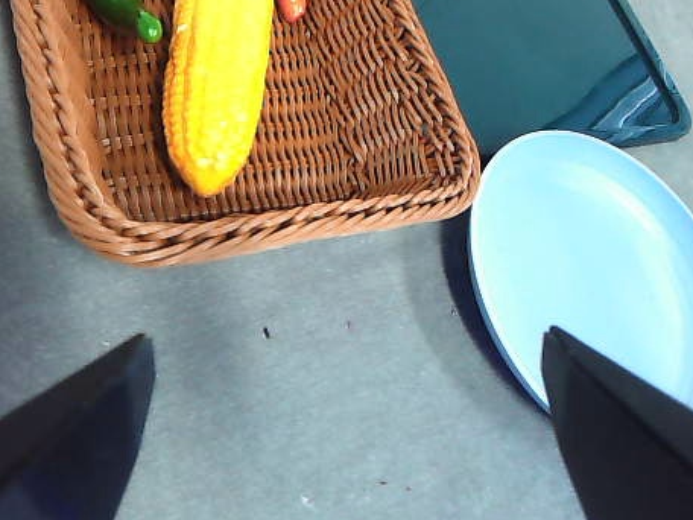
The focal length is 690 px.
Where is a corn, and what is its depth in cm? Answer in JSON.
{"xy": [218, 60], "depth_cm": 30.8}
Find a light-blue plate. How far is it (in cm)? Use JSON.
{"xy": [605, 266], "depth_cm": 43.7}
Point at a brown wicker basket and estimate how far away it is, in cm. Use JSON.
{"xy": [82, 199], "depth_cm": 24.3}
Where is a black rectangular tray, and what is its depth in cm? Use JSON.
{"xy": [538, 47], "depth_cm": 51.0}
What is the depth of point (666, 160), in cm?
52.0
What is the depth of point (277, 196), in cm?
34.2
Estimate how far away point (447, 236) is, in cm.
39.2
